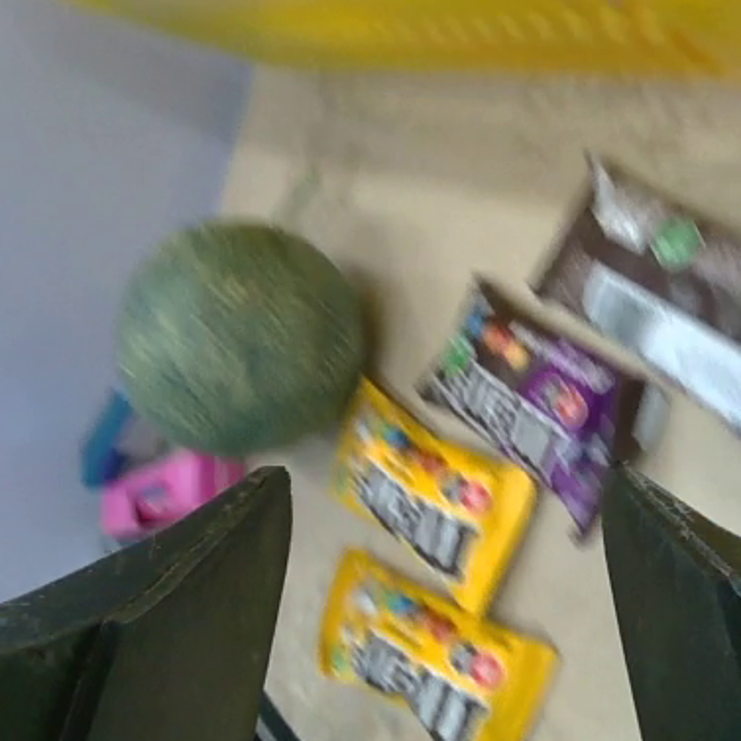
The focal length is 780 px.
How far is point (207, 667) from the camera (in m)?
0.100
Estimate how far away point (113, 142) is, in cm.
55.4
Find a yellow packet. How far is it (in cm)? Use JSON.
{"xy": [470, 677], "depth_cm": 30.1}
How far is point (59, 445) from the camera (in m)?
0.599
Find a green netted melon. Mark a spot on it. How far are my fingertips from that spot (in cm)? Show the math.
Where the fingertips would meet: at (442, 482), depth ≈ 14.9 cm
Green netted melon: at (240, 352), depth ≈ 33.6 cm
Forward = object depth − fingertip depth = 33.6 − 14.9 = 18.7 cm
Right of the fingertips ≈ -8.9 cm
Down from the fingertips ≈ -3.4 cm
Total distance = √(forward² + right² + down²) = √(18.7² + (-8.9)² + (-3.4)²) = 21.0 cm
